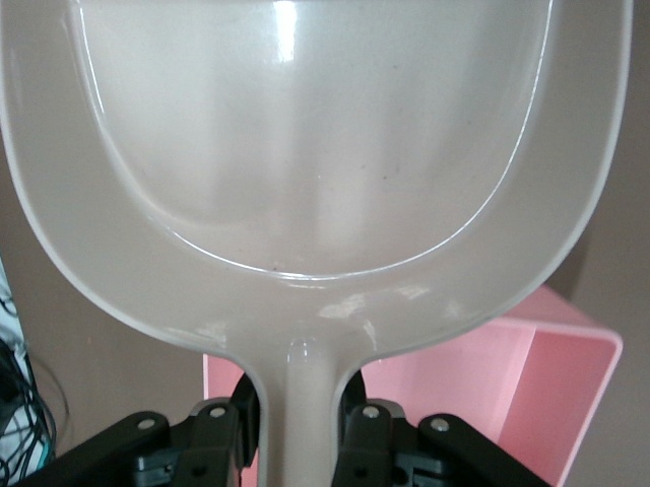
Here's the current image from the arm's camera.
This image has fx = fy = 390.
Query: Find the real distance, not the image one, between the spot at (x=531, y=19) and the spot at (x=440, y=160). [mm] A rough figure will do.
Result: ~76 mm
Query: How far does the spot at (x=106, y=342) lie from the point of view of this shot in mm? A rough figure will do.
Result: ~444 mm
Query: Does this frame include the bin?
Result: yes
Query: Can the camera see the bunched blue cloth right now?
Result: no
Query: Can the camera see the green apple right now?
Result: no
